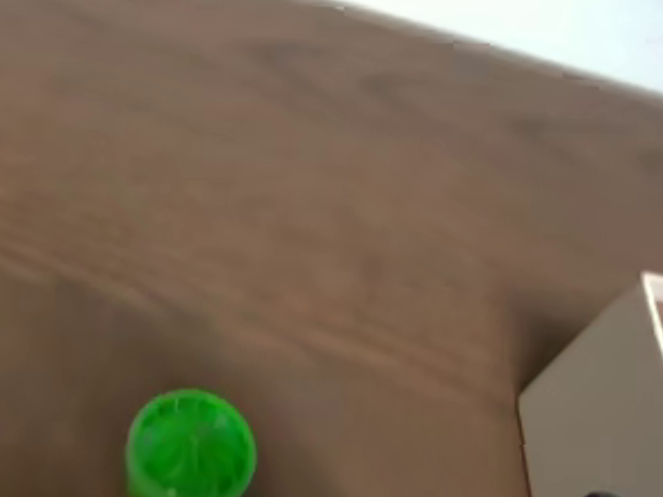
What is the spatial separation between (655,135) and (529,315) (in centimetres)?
24.6

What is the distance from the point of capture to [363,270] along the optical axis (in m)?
0.418

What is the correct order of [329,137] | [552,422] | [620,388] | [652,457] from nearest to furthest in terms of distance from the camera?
[652,457]
[620,388]
[552,422]
[329,137]

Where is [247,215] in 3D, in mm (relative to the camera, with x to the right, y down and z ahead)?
(-49, -18, 417)

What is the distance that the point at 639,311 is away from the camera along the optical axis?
31.2cm

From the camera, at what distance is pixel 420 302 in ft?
1.359

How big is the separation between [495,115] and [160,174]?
26.0 cm

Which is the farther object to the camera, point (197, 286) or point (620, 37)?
point (620, 37)

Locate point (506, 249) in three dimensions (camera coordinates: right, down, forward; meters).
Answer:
(0.102, 0.001, 0.465)

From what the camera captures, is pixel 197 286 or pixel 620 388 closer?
pixel 620 388

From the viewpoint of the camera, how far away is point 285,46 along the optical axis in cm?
54.1

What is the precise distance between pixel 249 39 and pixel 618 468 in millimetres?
372

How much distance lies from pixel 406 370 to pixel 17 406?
19.0 cm

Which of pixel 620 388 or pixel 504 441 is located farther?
pixel 504 441

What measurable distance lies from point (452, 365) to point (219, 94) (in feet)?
0.748

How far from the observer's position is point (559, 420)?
34.8 cm

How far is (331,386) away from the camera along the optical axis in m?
0.360

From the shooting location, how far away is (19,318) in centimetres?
32.7

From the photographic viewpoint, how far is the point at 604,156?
1.855 ft

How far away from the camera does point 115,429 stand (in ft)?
1.007

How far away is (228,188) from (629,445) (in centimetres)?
24.1

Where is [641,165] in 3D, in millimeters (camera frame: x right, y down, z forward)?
(216, -59, 572)

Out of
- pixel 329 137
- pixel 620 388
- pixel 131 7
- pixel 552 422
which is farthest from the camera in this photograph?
pixel 131 7
